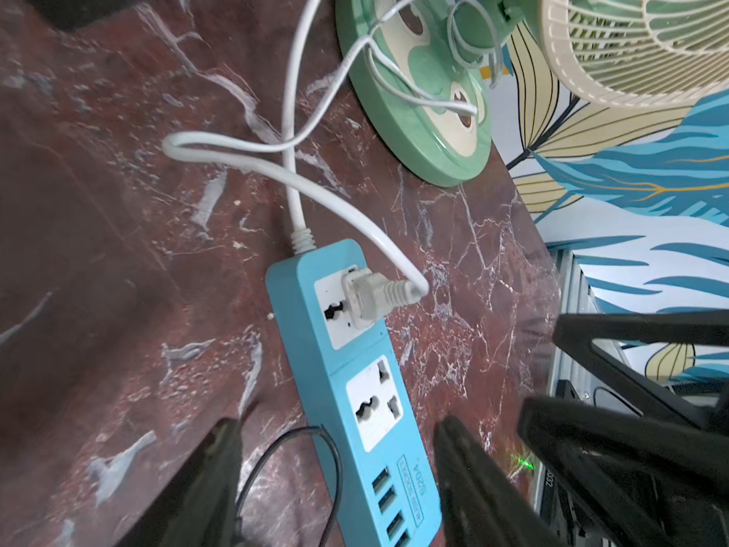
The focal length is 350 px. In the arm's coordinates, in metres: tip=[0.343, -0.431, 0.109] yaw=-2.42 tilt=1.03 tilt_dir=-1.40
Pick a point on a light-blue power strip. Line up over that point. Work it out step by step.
Light-blue power strip: pixel (343, 360)
Going straight down, the gripper lands at: (205, 407)
Gap right in the image ≈ 0.055 m
Gap up in the image ≈ 0.019 m
Image right, in the arm's axes = (cos(yaw), sin(yaw)) = (cos(-2.42), sin(-2.42)) = (-0.751, -0.661)
Image up, in the arm's axes = (-sin(yaw), cos(yaw)) = (0.661, -0.751)
Move = gap right * image right + gap up * image up = 0.055 * (-0.751, -0.661) + 0.019 * (0.661, -0.751) = (-0.029, -0.051) m
Goal = tip + move = (0.343, -0.431) + (-0.029, -0.051) = (0.314, -0.482) m
Distance to move = sqrt((-0.029)^2 + (-0.051)^2) = 0.059 m
Lined up to begin with (within 0.02 m)? 0.059 >= 0.02, so no
